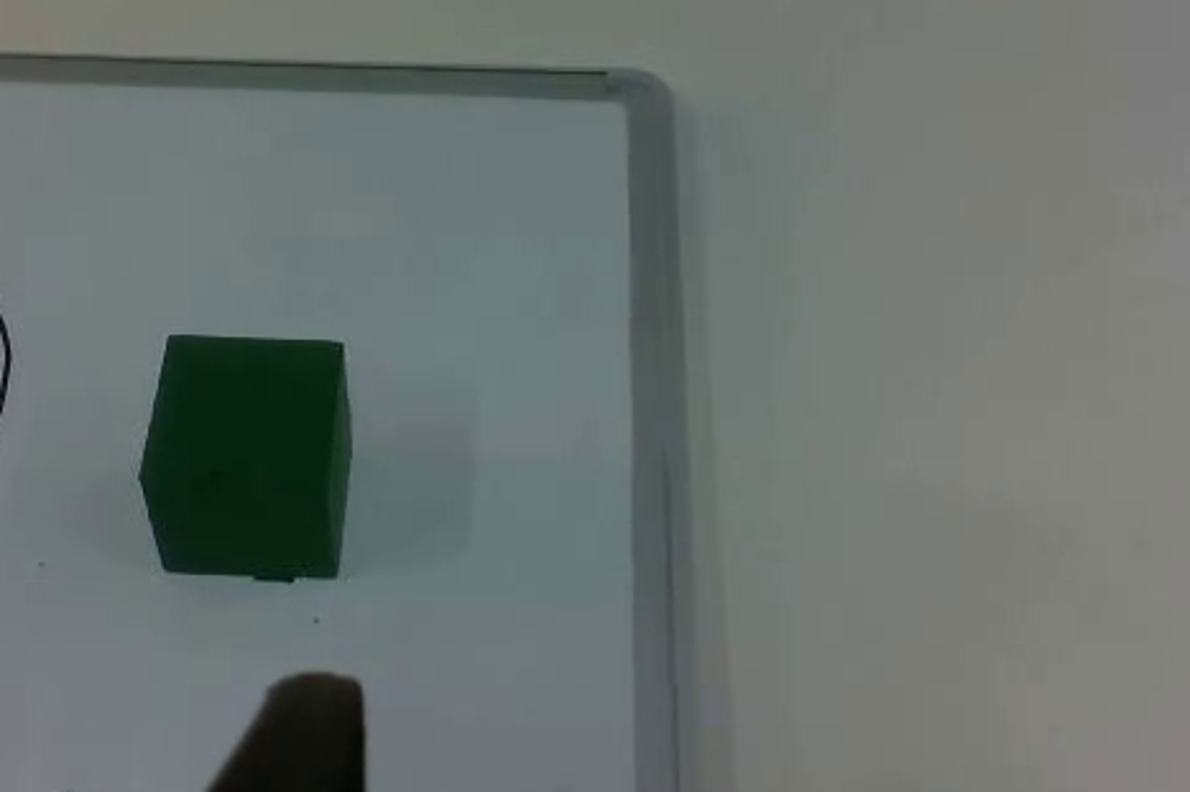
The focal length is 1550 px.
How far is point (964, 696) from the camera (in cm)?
41.2
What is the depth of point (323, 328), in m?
0.500
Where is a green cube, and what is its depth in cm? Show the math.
Pixel: (248, 456)
Endpoints: (240, 575), (250, 337)
Size in pixels = sqrt((250 - 240)^2 + (575 - 337)^2) = 238 px
Actual size ≈ 6.6 cm
Distance = focal length * actual size / size in pixels = 1550 * 6.6 / 238 = 43.0 cm
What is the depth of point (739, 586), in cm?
43.5
